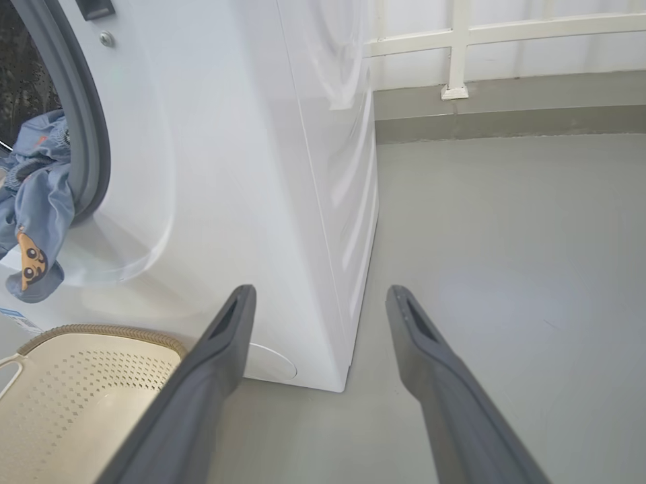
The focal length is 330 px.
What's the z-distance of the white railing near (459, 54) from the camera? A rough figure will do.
Around 81 cm.
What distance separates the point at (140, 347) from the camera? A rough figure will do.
Its depth is about 41 cm.
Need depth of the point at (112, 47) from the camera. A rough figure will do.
Depth: 19 cm.
